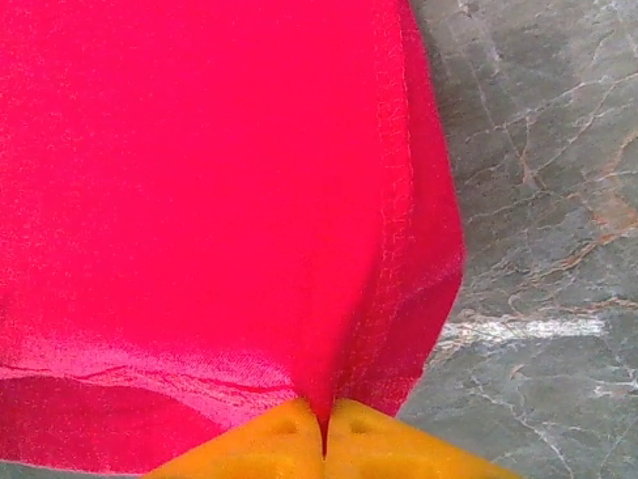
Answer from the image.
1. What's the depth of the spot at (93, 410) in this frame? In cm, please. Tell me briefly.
The distance between the lens and the spot at (93, 410) is 20 centimetres.
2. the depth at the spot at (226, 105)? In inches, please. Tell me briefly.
The camera sees the spot at (226, 105) at a depth of 6 inches.
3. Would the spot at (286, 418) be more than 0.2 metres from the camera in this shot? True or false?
false
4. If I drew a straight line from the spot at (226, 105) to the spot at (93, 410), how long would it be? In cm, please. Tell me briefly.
The estimated distance from the spot at (93, 410) to the spot at (226, 105) is 13 centimetres.
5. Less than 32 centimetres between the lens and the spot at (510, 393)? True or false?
true
